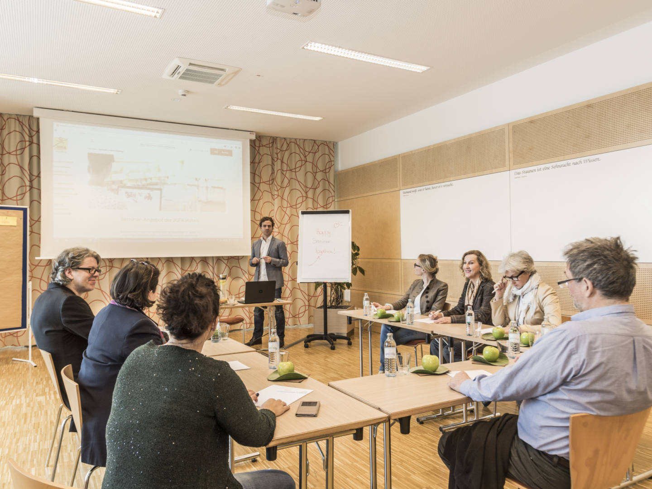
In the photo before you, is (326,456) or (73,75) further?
(73,75)

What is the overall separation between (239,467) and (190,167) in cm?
488

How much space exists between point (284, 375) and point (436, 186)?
4414mm

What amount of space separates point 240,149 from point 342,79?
2.60 metres

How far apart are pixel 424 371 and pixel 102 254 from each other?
17.4ft

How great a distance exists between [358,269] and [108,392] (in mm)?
5426

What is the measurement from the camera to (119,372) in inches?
52.5

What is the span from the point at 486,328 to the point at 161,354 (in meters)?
2.93

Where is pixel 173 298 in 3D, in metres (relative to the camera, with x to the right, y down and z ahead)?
(-0.47, 0.17, 1.40)

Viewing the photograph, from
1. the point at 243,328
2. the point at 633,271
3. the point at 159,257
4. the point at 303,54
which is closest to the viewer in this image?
the point at 633,271

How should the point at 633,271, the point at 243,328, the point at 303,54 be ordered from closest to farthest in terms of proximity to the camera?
the point at 633,271 → the point at 303,54 → the point at 243,328

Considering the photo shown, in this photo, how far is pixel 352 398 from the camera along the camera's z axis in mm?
1966

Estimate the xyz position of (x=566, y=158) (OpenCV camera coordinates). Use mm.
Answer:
(2377, -854, 4573)

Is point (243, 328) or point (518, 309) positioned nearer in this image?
point (518, 309)

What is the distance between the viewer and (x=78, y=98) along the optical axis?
216 inches

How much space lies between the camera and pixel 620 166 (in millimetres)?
4157

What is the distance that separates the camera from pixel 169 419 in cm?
124

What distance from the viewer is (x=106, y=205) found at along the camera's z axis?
618 centimetres

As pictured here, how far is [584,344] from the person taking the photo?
58.8 inches

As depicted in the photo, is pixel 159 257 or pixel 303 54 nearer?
pixel 303 54

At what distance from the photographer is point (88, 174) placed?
6.06 meters

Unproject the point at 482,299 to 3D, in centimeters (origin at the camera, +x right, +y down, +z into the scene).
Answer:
(142, 50, 417)

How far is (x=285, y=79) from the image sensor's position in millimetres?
5035
